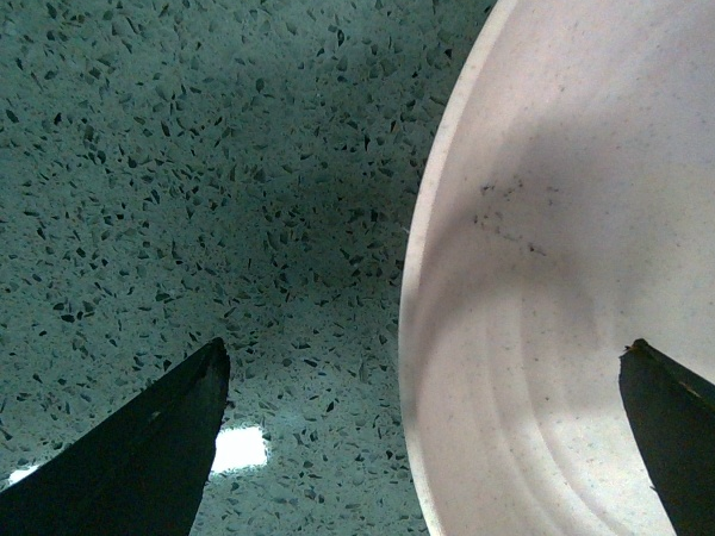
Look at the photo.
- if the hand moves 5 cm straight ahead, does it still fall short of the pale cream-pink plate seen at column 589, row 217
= no
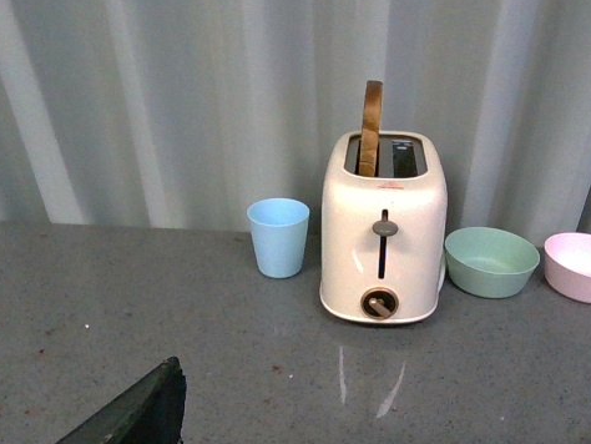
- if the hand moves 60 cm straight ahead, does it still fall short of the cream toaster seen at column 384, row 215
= no
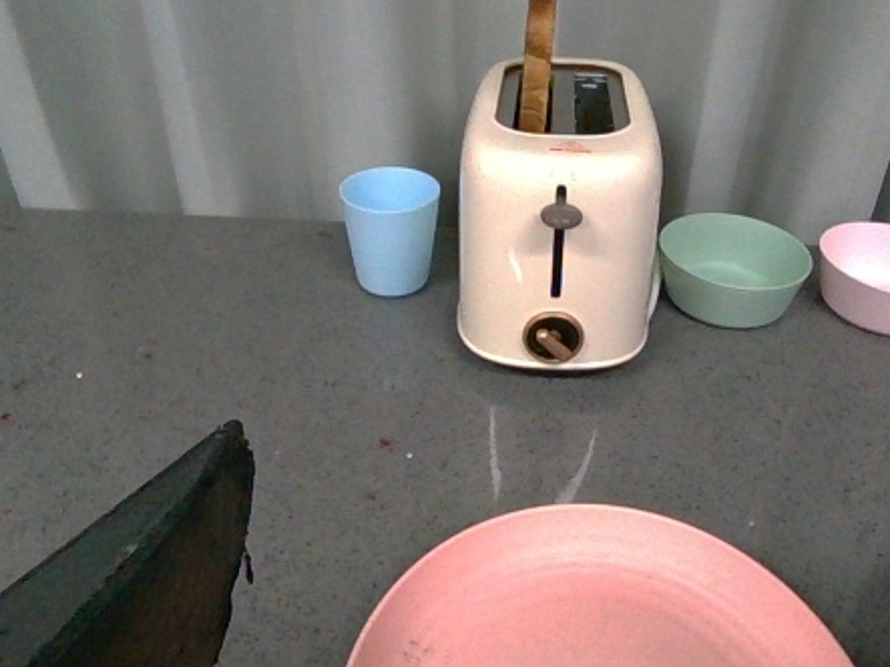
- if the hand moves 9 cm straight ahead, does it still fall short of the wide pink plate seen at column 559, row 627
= yes
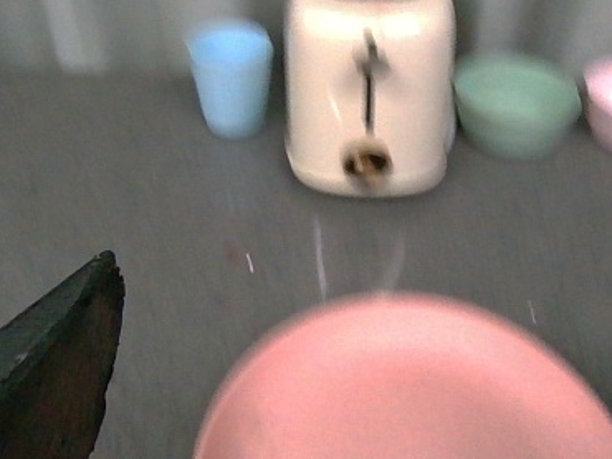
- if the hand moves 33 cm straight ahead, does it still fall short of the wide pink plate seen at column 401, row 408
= no
